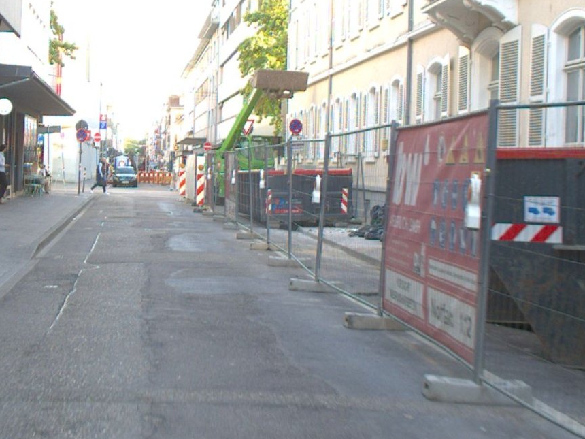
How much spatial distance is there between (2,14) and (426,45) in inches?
418

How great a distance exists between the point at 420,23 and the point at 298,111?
814 inches

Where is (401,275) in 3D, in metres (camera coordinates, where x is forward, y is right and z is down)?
(10.75, 1.03, 0.51)

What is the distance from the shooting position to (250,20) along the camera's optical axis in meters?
71.1

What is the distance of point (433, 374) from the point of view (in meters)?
7.93

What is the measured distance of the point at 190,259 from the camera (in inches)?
703

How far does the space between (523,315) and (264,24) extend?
198 feet

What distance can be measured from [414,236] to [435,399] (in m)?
2.79

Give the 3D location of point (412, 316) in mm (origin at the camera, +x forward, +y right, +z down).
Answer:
(10334, 1088, 839)

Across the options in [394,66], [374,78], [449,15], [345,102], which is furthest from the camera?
[345,102]

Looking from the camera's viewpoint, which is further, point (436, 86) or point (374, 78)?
point (374, 78)

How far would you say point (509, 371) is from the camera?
352 inches

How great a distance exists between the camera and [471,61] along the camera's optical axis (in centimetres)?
2390

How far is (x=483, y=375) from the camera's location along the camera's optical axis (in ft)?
25.9

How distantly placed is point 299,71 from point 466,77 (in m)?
20.4

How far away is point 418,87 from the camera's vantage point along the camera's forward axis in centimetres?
2832

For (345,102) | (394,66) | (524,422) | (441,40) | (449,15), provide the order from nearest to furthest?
(524,422) → (449,15) → (441,40) → (394,66) → (345,102)

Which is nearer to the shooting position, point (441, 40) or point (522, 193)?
point (522, 193)

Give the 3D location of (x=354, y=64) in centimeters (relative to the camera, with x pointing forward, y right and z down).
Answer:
(3695, 205, -491)

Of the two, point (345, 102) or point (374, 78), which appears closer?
point (374, 78)

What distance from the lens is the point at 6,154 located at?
3409cm

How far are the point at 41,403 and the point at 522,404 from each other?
3173mm

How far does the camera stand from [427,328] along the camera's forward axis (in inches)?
383
